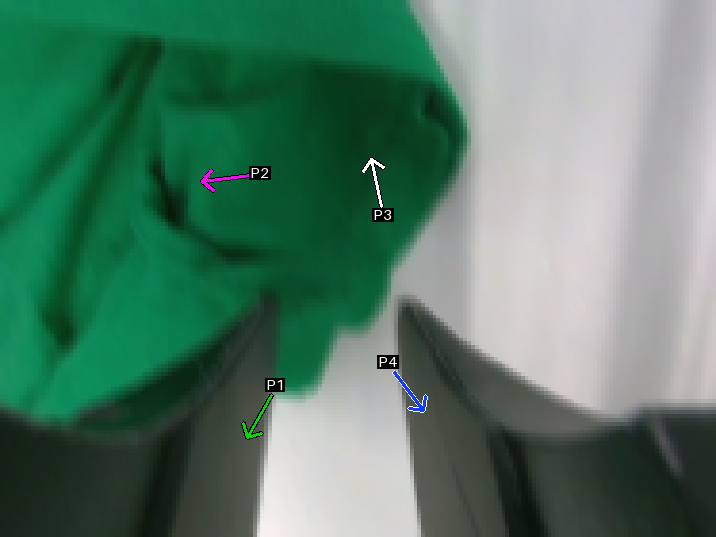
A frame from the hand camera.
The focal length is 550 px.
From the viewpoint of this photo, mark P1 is 4.1 inches away.
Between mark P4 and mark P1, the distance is 1.3 inches.
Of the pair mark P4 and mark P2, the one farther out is mark P2.
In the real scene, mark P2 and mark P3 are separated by 2.0 inches, point to point.
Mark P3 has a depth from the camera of 6.4 inches.
